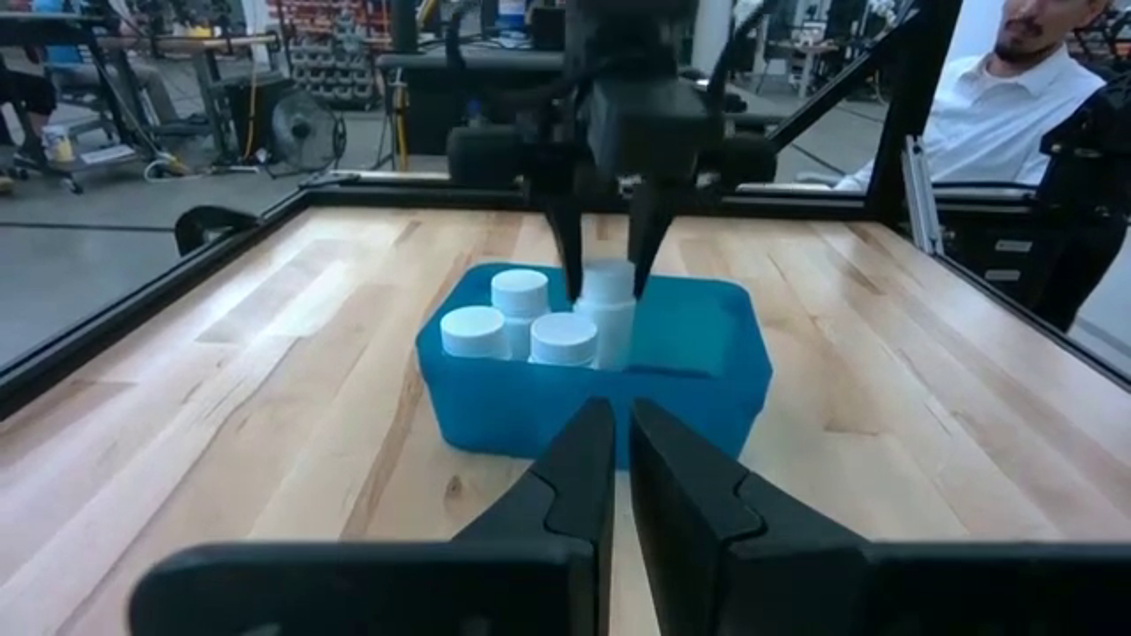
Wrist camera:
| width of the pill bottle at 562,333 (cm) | 3.6 |
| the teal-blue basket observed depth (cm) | 31.7 |
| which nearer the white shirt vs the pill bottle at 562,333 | pill bottle |
